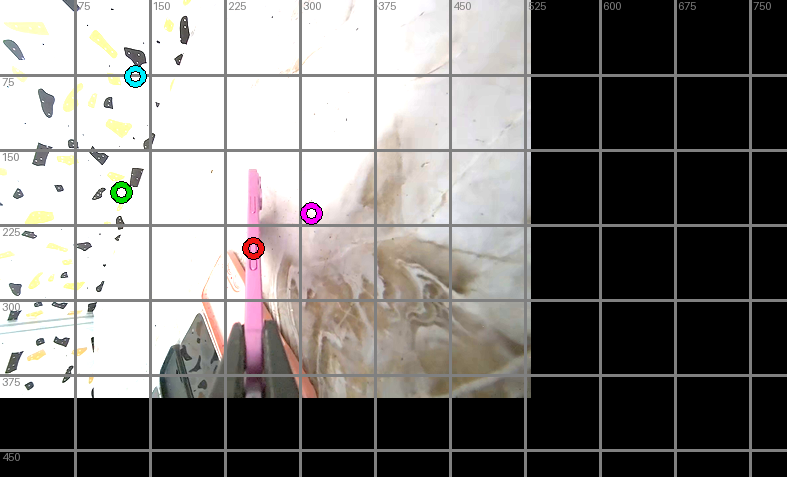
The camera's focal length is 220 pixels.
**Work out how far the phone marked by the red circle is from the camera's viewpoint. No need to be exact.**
I'd say 11 centimeters.

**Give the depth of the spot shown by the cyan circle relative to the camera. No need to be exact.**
Roughly 49 centimeters from the viewpoint.

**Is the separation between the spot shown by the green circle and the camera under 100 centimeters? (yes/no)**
yes

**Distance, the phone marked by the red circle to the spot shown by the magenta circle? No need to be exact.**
My estimate is 8 centimeters.

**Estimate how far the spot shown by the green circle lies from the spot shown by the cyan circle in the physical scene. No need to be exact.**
About 28 centimeters apart.

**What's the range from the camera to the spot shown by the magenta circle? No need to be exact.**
It's about 18 centimeters away.

